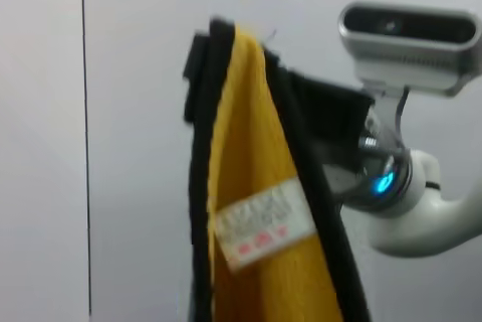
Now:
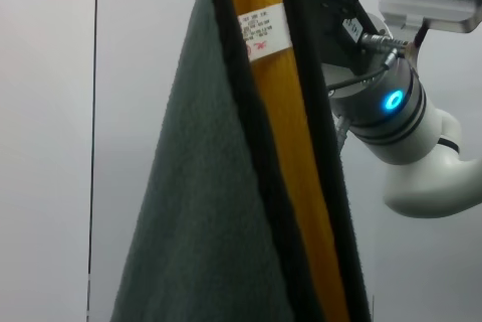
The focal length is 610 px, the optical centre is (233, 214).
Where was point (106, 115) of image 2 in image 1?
[100, 173]
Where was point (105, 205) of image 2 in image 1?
[103, 263]
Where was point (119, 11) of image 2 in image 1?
[108, 72]
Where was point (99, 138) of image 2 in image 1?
[94, 197]
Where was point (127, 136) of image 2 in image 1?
[121, 193]
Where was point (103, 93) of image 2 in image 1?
[96, 152]
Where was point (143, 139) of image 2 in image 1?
[137, 195]
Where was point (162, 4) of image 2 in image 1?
[149, 63]
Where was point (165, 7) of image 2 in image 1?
[152, 65]
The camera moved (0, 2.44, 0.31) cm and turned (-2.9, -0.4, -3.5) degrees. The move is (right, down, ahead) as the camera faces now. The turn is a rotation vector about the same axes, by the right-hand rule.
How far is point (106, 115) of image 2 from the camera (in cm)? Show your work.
In image 1: (100, 173)
Lens distortion: small
Corrected for the turn = (100, 173) rotated by (2.9, 0.4, 3.5) degrees = (107, 134)
Shift in y = 134 − 115 = 19 px
Pixels from centre = 134 − 214 = -80 px
Depth = (focal length × move down − pixels from centre × move ahead) / shift = (610 × 2.44 − (-80) × 0.31) / 19 = (1488.4 − (-24.8)) / 19 = 1513.2 / 19 = 79.6 cm
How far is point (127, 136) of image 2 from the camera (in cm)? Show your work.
In image 1: (121, 193)
Lens distortion: small
Corrected for the turn = (121, 193) rotated by (2.9, 0.4, 3.5) degrees = (127, 155)
Shift in y = 155 − 136 = 19 px
Pixels from centre = 155 − 214 = -59 px
Depth = (focal length × move down − pixels from centre × move ahead) / shift = (610 × 2.44 − (-59) × 0.31) / 19 = (1488.4 − (-18.29)) / 19 = 1506.69 / 19 = 79.3 cm
